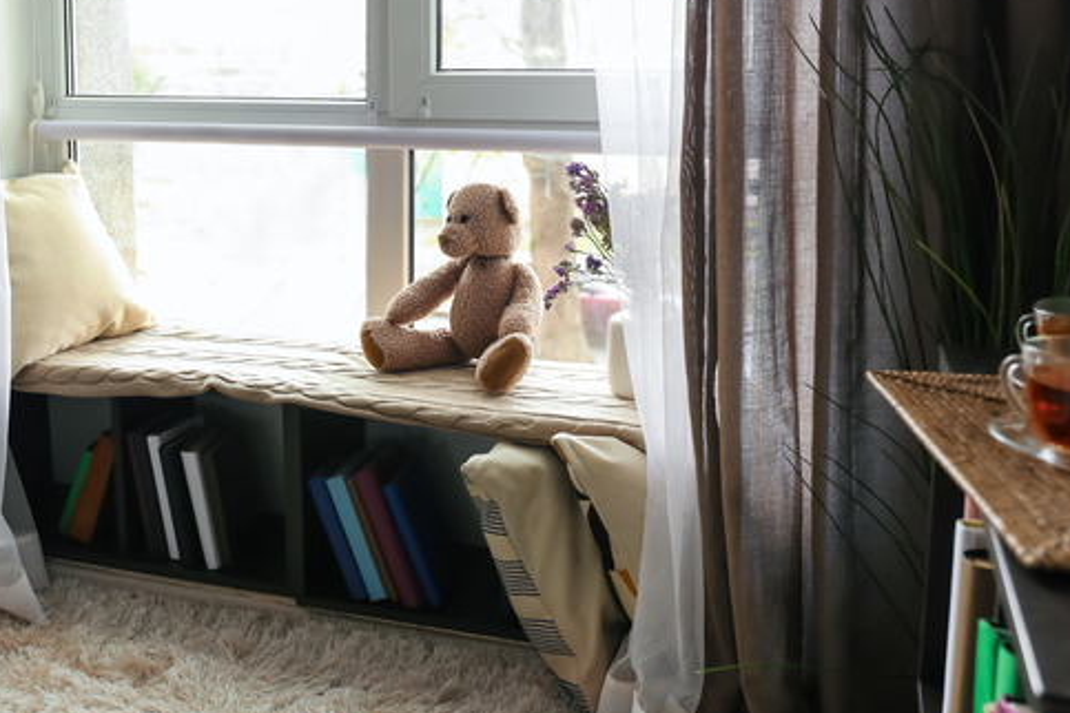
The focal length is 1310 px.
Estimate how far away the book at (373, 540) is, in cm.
217.2
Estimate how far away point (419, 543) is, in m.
2.164
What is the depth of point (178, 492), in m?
2.326
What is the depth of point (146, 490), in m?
2.344
